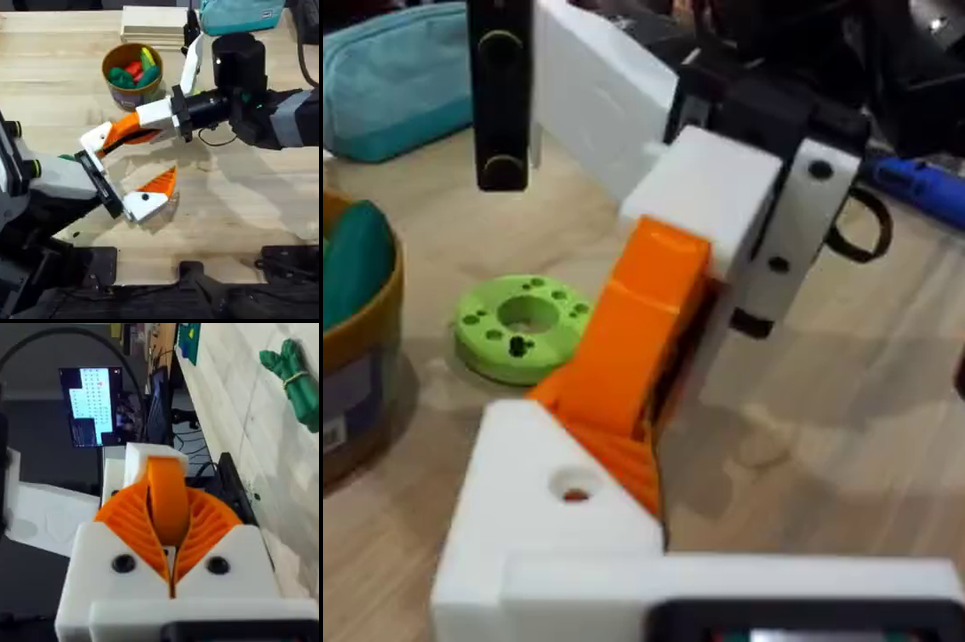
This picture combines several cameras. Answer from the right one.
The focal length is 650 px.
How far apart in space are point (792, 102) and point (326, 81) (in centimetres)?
44.6

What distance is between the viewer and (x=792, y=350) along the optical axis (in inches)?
17.63

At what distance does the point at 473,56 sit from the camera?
272mm

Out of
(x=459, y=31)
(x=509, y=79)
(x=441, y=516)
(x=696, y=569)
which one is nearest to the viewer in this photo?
(x=696, y=569)

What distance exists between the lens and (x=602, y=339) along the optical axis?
137mm

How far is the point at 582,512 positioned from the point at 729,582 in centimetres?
3.0

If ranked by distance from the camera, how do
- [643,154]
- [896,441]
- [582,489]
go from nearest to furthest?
[582,489] → [643,154] → [896,441]

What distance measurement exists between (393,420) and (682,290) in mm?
258

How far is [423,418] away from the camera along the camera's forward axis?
35.4cm

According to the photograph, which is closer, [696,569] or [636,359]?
[696,569]

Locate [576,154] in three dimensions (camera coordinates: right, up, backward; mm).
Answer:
(-29, 72, -281)

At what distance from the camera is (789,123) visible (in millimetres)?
195

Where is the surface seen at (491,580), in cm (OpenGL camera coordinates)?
(-2.2, -3.8, -9.5)

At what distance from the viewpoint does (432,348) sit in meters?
0.40

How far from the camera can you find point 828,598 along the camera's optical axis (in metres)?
0.08

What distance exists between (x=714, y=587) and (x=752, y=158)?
134 mm

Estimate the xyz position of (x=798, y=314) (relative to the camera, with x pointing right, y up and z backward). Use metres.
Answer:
(0.116, 0.005, -0.483)

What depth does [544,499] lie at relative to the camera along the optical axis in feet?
0.36

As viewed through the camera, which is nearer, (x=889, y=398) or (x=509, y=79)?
(x=509, y=79)

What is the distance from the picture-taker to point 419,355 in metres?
0.39

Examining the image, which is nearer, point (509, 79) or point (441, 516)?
point (509, 79)

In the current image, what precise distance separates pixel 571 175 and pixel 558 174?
1.1 centimetres

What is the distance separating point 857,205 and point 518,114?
0.45 m
